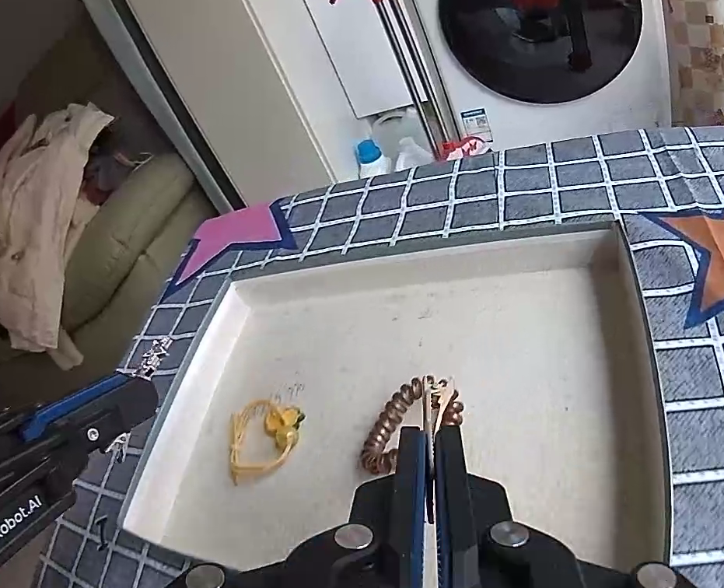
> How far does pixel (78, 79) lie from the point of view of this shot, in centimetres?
118.2 cm.
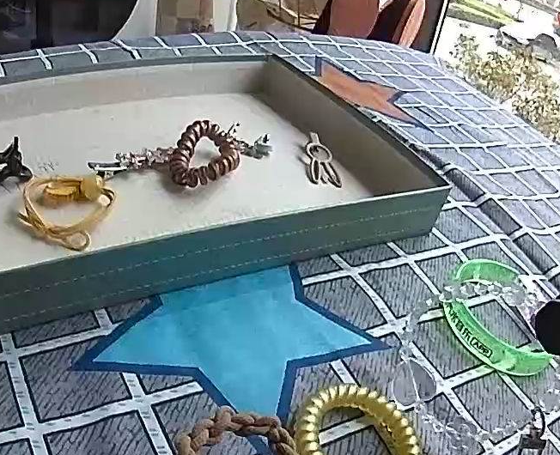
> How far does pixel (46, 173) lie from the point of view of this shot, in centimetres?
28.9 cm.
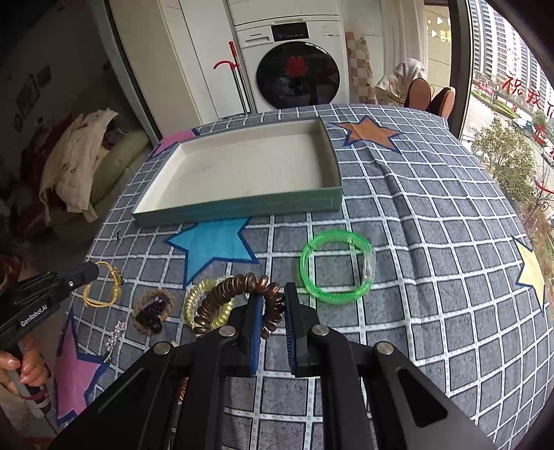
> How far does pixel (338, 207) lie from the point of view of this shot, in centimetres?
23.3 cm.
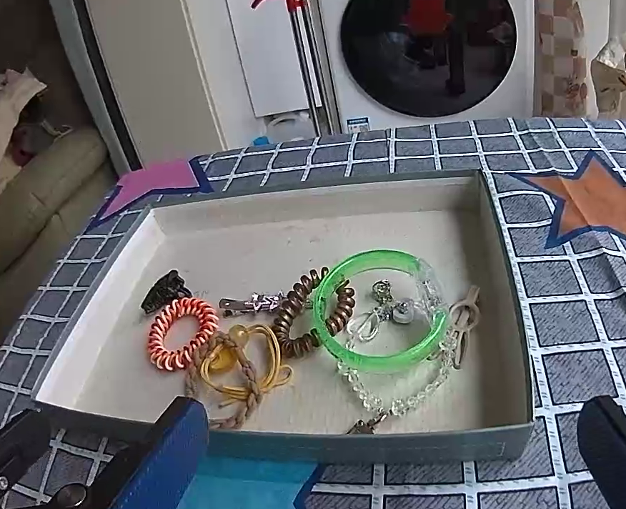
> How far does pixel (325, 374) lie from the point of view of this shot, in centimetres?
23.7 cm.
